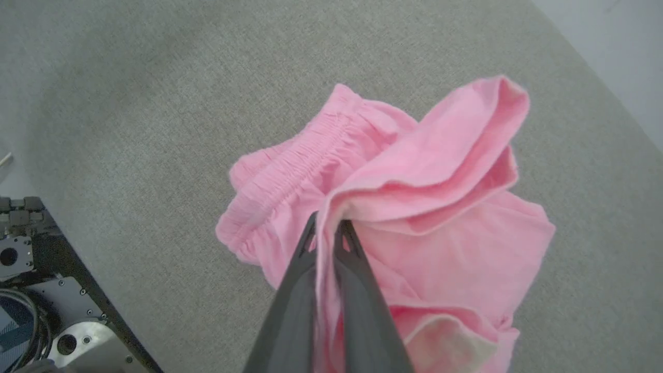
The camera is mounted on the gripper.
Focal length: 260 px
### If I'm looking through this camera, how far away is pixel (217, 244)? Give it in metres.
0.172

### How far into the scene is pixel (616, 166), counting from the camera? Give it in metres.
0.201

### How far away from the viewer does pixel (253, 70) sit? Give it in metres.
0.189

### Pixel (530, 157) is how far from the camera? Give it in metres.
0.190

